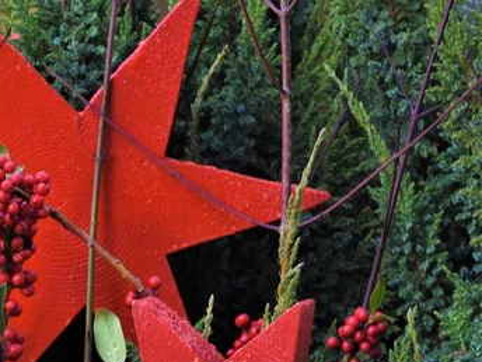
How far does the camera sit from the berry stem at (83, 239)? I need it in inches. Estimated at 39.4 in.
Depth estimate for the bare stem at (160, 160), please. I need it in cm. It's 103.5 cm away.
